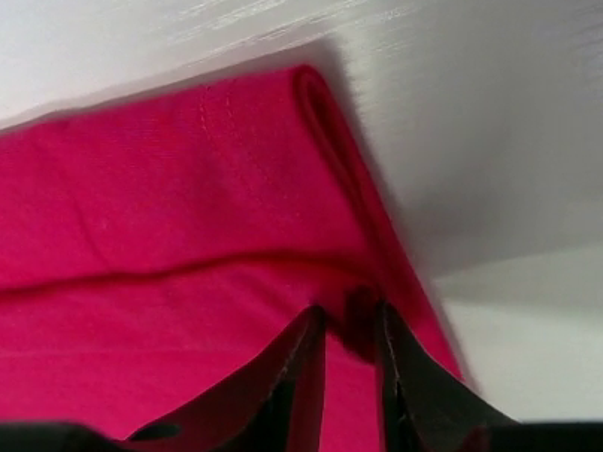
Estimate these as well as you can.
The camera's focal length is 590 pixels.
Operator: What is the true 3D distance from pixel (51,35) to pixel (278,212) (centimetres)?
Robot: Estimated: 6.4 centimetres.
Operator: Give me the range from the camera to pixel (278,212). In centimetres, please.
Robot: Depth: 14.8 centimetres.
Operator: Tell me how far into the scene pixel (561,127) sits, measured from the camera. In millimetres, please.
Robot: Looks like 113 millimetres.
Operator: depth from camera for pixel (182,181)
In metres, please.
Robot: 0.150 metres or so.
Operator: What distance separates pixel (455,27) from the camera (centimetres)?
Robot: I'd estimate 10.7 centimetres.
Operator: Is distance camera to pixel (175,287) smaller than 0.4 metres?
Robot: Yes
